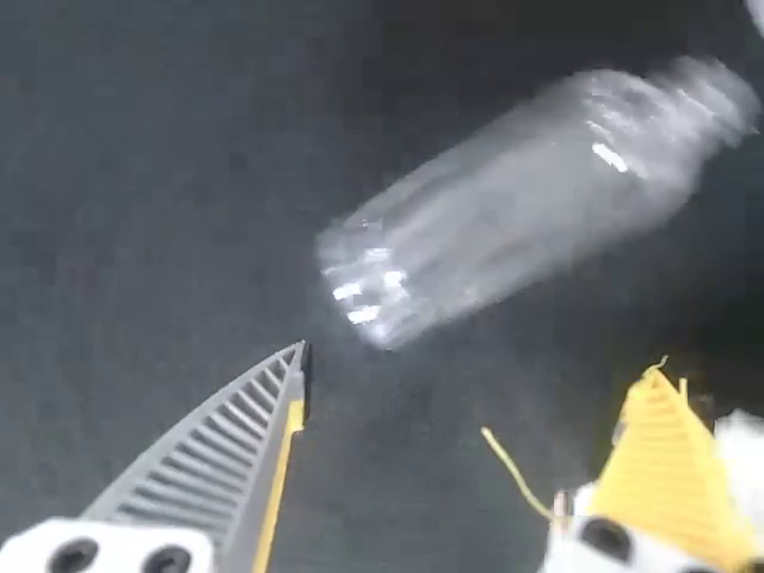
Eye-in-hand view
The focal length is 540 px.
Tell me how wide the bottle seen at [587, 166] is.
5.3 cm.
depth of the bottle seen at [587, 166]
16.9 cm.
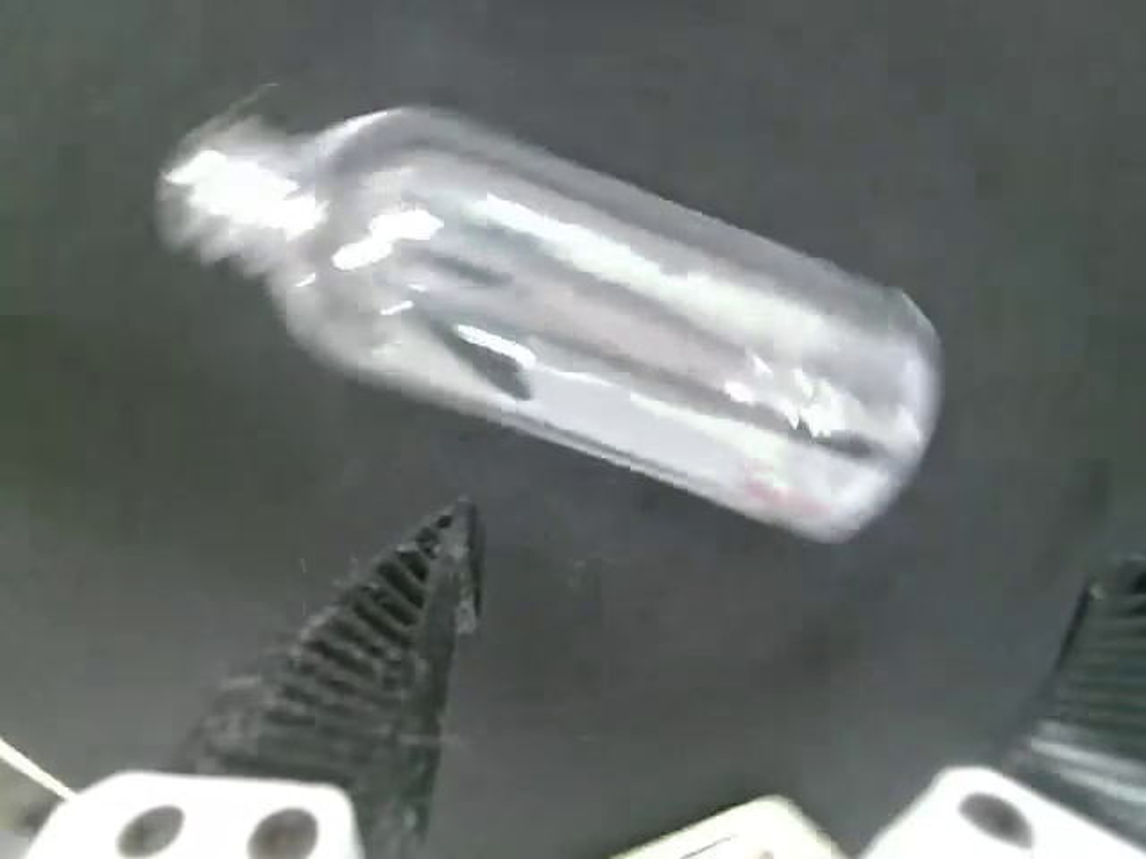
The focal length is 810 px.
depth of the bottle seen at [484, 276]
14.4 cm.
